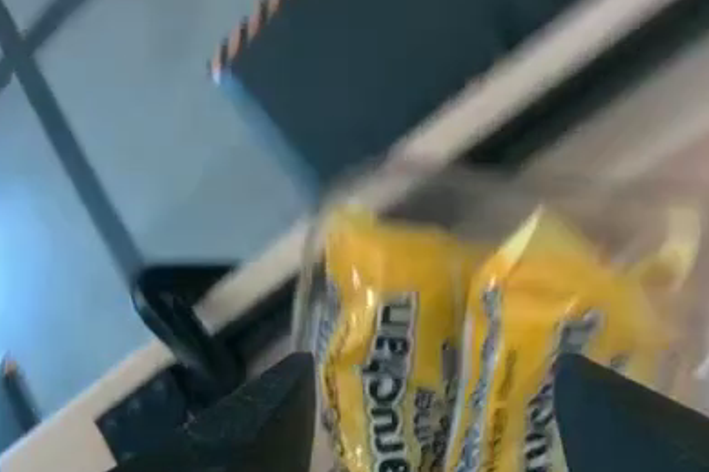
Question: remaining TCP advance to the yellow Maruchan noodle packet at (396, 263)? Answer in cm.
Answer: ~7.6 cm

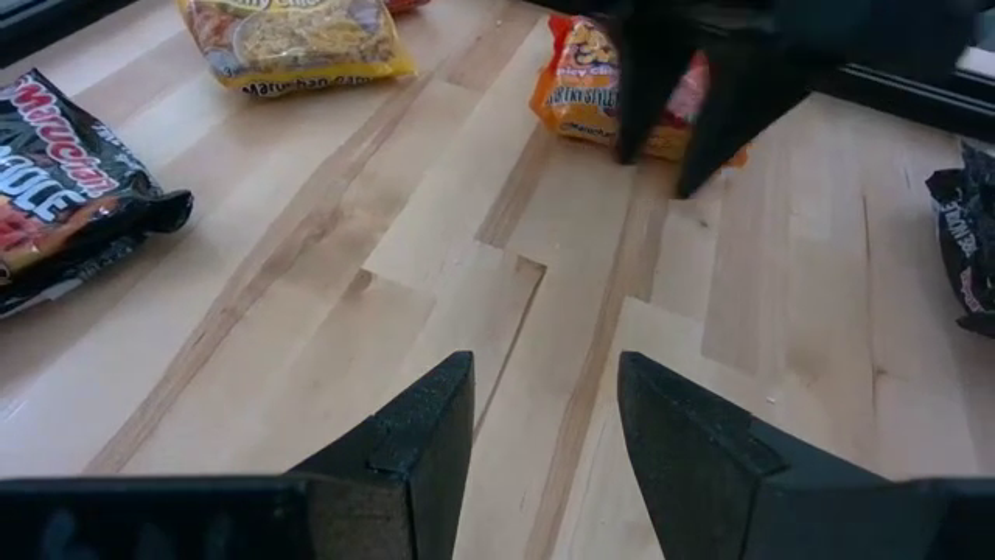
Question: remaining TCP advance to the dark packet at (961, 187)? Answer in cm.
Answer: ~21.6 cm

